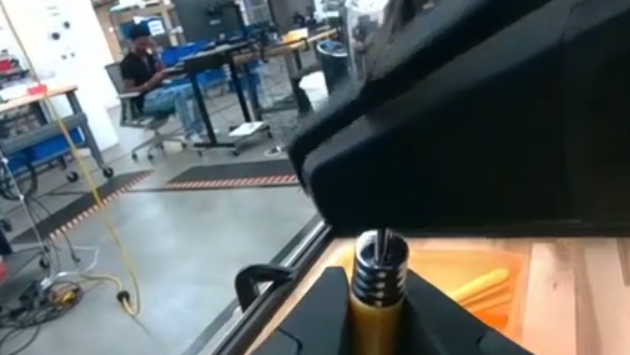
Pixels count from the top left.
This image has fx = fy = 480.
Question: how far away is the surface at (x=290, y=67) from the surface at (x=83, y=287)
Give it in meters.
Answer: 2.91

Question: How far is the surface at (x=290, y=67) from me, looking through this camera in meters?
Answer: 4.80

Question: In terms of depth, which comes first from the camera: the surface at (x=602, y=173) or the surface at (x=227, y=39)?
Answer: surface at (x=602, y=173)

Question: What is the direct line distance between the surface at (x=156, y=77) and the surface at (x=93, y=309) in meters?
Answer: 2.67

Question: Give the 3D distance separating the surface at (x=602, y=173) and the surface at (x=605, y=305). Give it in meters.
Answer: 0.45

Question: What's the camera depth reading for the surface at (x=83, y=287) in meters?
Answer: 2.72

